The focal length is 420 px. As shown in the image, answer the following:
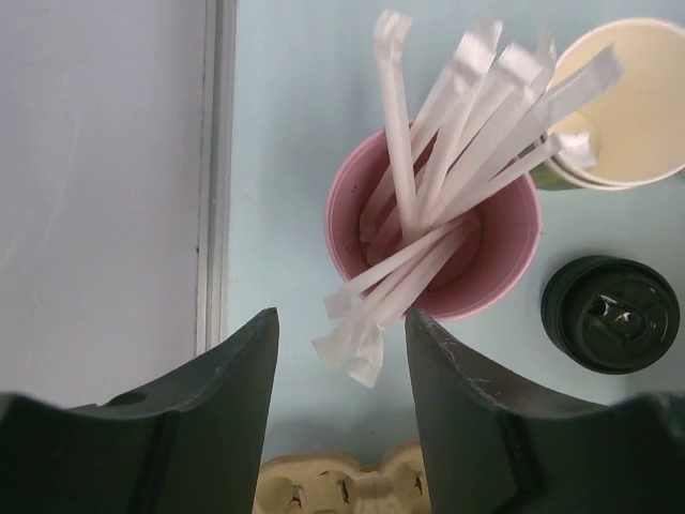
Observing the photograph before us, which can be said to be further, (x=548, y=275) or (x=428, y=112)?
(x=548, y=275)

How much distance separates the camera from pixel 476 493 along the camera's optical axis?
73 millimetres

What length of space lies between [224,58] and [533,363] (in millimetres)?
401

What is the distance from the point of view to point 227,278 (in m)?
0.386

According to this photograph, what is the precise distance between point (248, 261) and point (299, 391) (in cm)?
12.6

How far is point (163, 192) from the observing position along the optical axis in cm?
37.0

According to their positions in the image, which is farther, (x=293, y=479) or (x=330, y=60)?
(x=330, y=60)

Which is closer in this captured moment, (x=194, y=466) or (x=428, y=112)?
(x=194, y=466)

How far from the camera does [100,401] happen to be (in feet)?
1.002

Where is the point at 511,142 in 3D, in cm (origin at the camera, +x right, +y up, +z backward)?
(6.9, 4.9, -17.5)

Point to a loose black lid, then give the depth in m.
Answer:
[610,313], 0.305 m

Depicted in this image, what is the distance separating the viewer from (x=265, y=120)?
374mm

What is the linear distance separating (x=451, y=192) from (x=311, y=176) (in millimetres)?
172

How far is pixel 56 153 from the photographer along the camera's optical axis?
0.257 meters

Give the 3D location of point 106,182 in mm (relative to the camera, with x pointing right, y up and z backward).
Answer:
(-174, 56, -301)

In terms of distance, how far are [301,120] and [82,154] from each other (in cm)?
17.3

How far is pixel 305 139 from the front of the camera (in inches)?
14.58

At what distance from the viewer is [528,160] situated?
0.173m
